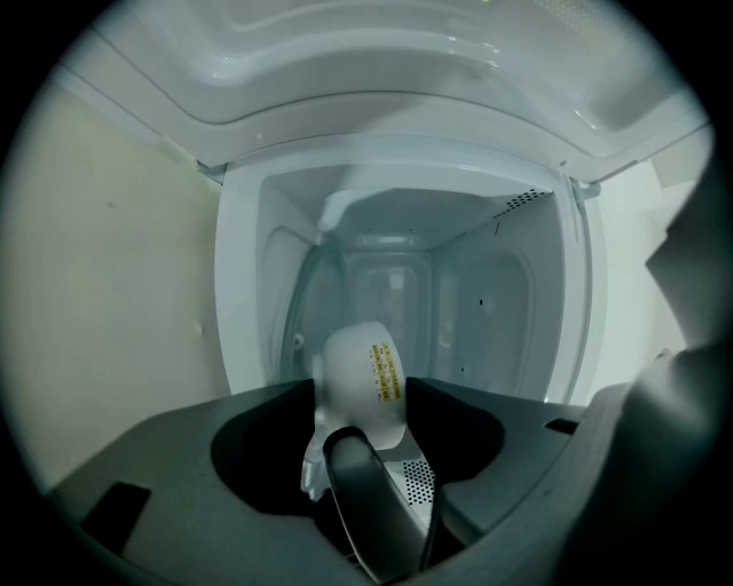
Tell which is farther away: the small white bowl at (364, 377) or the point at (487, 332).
point at (487, 332)
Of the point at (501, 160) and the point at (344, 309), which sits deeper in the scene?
point at (344, 309)
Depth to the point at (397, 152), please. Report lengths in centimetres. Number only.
7
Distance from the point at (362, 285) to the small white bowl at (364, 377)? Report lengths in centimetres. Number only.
25
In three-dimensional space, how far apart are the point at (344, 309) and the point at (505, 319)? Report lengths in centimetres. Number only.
22
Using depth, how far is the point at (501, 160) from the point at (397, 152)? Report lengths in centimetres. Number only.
5
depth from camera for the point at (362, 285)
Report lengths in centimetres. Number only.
33
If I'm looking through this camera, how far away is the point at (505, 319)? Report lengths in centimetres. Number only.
14
